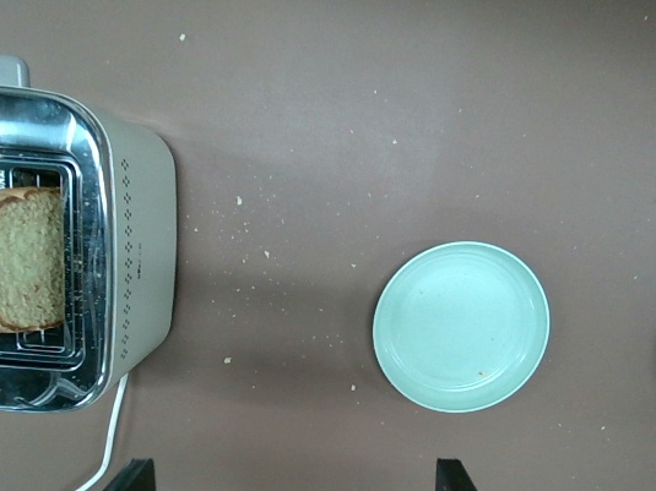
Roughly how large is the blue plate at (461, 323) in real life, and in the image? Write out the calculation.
True size: about 20.0 cm
Opposite edges: (373, 326), (548, 326)
Apparent size = 548 - 373 = 175 px
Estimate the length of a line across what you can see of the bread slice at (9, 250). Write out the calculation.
True size: about 10.0 cm
Opposite edges: (8, 189), (12, 331)
Apparent size = sqrt((12 - 8)^2 + (331 - 189)^2) = 142 px
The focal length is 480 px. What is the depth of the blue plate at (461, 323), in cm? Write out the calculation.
Distance from the camera = focal length * true size / apparent size = 480 * 20.0 / 175 = 54.9 cm
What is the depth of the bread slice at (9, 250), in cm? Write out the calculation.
Distance from the camera = focal length * true size / apparent size = 480 * 10.0 / 142 = 33.8 cm
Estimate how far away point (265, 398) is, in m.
0.570
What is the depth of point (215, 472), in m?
0.587
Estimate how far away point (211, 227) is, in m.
0.530
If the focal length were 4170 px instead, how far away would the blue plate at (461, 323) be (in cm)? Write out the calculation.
Distance from the camera = focal length * true size / apparent size = 4170 * 20.0 / 175 = 476.6 cm
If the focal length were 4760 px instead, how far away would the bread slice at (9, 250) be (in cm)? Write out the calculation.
Distance from the camera = focal length * true size / apparent size = 4760 * 10.0 / 142 = 335.2 cm
